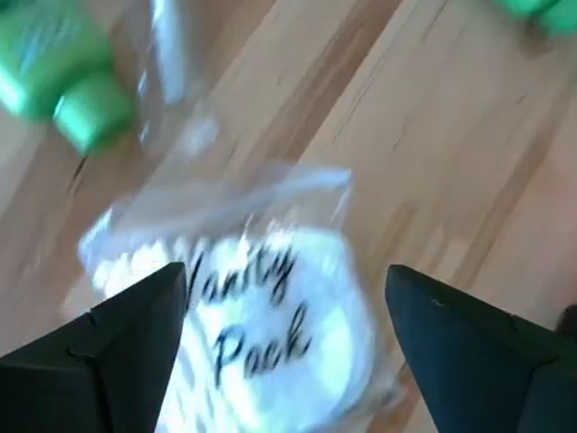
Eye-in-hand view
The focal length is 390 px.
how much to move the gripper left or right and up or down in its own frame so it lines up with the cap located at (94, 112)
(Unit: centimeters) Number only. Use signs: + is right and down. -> [-6.0, -4.5]
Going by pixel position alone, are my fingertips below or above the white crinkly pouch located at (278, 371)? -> above
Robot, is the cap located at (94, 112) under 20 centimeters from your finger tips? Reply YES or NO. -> YES
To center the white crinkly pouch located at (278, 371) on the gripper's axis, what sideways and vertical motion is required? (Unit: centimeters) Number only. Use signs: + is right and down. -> [-0.1, 3.5]
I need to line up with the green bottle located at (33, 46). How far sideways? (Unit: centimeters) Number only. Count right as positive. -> -7.5
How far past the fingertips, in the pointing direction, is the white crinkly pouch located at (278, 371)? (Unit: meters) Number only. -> 0.006
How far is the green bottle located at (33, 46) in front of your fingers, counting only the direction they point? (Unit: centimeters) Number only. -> 2.9
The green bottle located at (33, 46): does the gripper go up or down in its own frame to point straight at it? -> up
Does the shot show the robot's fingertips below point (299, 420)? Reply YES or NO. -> NO
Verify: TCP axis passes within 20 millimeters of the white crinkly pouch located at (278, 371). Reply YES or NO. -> NO
